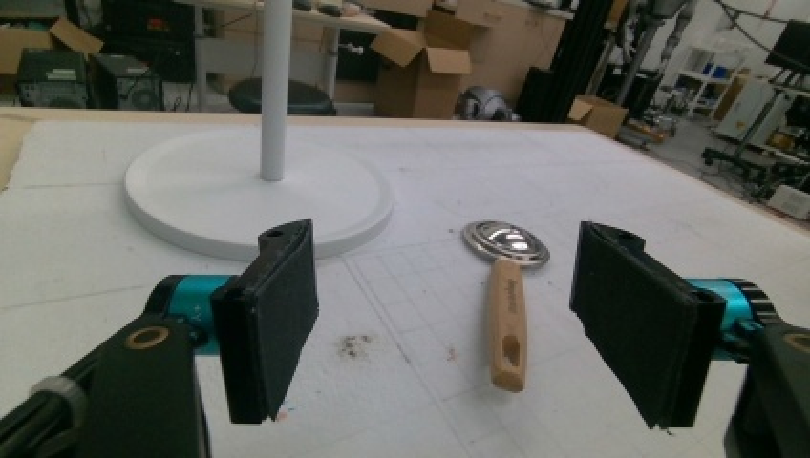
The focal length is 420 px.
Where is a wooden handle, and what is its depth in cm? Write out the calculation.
Pixel: (507, 300)
Endpoints: (490, 325), (526, 325)
Size in the image = 526 - 490 = 36 px
Actual size ≈ 2.1 cm
Depth = focal length × actual size / size in the image = 420 × 2.1 / 36 = 24.5 cm
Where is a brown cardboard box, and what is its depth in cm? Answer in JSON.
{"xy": [426, 56], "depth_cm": 221.9}
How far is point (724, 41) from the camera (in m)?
4.11
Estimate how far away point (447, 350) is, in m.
0.24
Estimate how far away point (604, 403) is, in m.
0.23
